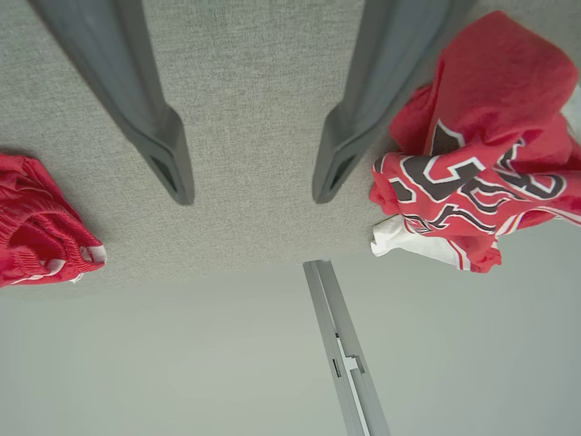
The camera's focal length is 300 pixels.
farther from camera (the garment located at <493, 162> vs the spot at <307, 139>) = the spot at <307, 139>
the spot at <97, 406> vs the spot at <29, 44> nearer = the spot at <29, 44>
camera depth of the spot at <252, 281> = 72cm
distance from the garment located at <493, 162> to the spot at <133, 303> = 73cm
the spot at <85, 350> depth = 61cm
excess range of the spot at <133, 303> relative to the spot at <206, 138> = 46cm
